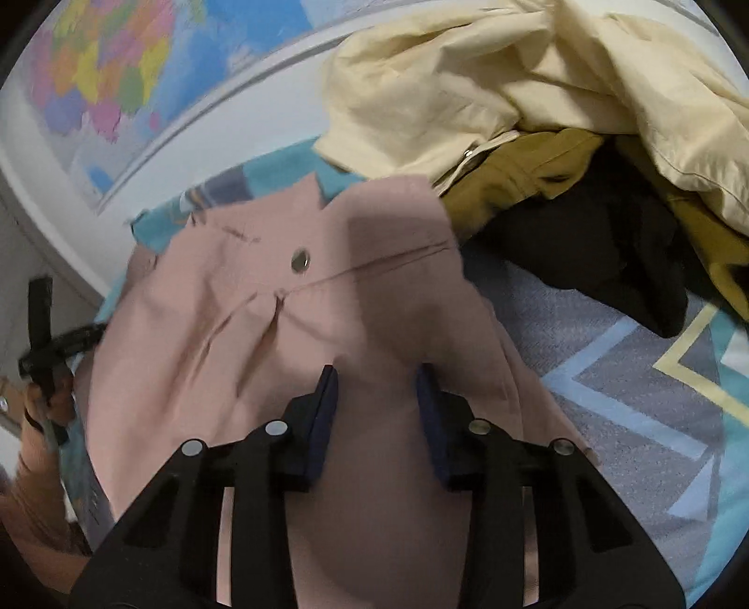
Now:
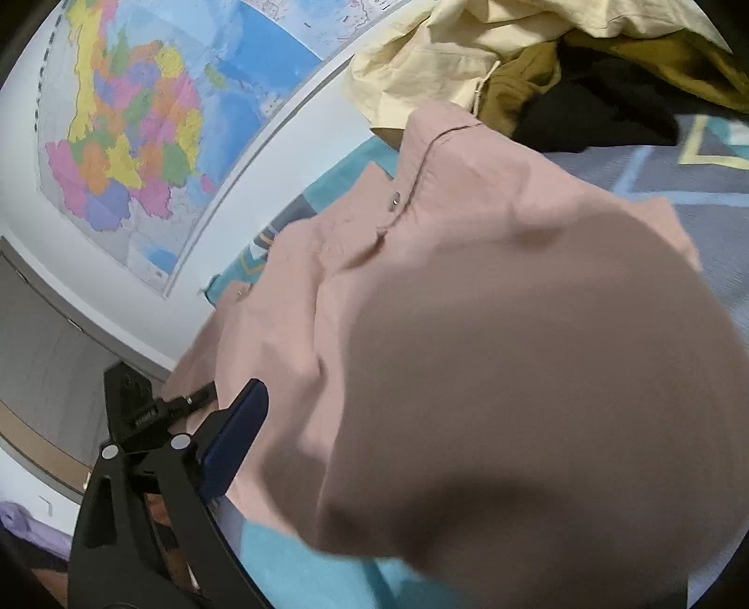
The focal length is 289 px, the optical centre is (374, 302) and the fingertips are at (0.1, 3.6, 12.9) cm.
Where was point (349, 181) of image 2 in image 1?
[293, 176]
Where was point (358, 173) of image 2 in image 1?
[302, 174]
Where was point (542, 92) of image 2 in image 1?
[549, 197]
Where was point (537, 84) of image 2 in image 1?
[548, 182]
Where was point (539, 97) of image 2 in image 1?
[543, 201]
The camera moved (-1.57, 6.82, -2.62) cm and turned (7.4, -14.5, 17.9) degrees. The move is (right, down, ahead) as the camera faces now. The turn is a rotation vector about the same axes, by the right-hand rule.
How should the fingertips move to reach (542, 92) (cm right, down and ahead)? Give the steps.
Match in image 1: (549, 197)
Lens distortion: too large to triangulate
Depth by eye ≈ 11.3 cm
Right of the camera ≈ 9.8 cm
Down from the camera ≈ -12.2 cm
Offset = (right, down, depth) - fingertips = (9.8, -12.2, 11.3) - (0.1, 3.6, 12.9) = (9.7, -15.8, -1.6) cm
Between the fingers? no
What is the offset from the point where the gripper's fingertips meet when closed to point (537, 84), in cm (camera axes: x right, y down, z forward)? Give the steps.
Match in image 1: (548, 182)
Lens distortion: too large to triangulate
Depth by eye ≈ 11.2 cm
Right of the camera ≈ 9.6 cm
Down from the camera ≈ -12.8 cm
Offset = (right, down, depth) - fingertips = (9.6, -12.8, 11.2) - (0.1, 3.6, 12.9) = (9.5, -16.4, -1.7) cm
Between the fingers? no
